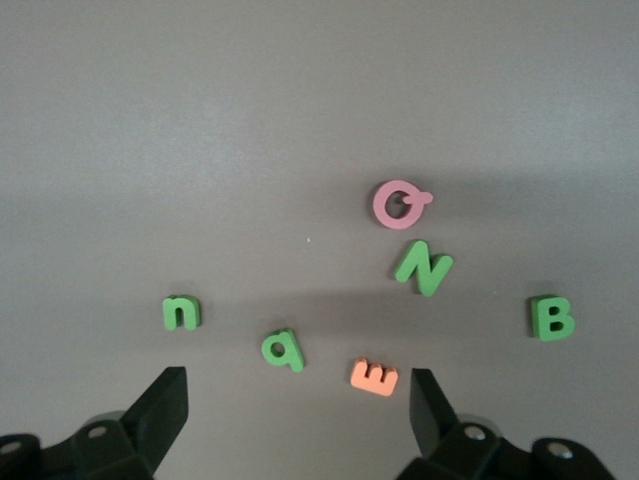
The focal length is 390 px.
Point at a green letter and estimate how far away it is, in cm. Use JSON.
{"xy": [553, 324], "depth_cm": 27.6}
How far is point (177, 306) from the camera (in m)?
0.274
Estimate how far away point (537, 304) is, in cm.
26.7
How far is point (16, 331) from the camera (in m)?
0.287
